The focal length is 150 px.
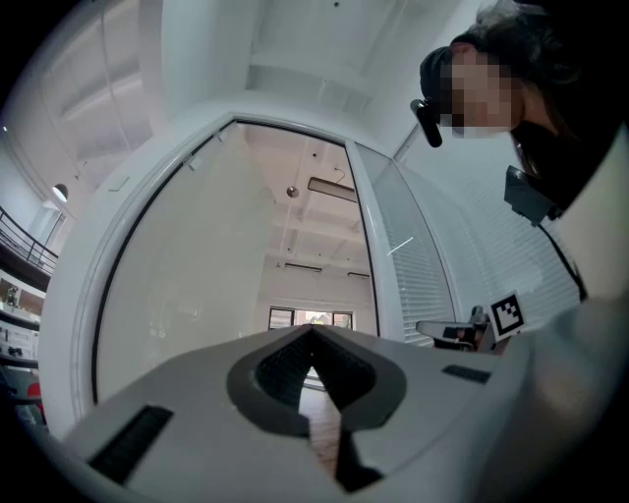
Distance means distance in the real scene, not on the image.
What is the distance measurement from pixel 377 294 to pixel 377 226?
0.27 m

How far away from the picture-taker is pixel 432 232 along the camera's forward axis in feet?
2.33

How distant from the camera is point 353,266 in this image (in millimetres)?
5128

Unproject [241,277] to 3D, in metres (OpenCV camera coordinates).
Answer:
(-0.539, 0.191, 1.003)

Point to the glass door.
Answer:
[198, 286]

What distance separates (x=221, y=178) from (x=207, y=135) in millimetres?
283

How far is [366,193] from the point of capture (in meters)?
0.66

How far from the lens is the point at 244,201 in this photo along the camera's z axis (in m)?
1.05

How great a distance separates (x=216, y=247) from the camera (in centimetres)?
79.2

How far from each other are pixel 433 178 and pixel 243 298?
1544mm

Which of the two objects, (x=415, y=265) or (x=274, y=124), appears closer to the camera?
(x=415, y=265)

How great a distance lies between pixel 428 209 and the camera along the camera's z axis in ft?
2.50

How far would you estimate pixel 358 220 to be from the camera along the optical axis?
354.8 centimetres

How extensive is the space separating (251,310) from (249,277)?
27.0 cm

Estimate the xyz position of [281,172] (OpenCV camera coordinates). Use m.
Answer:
(-0.636, -1.479, 2.548)

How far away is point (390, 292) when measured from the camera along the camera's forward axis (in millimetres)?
444

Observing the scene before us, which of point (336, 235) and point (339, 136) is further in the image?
point (336, 235)

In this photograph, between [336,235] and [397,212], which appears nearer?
[397,212]
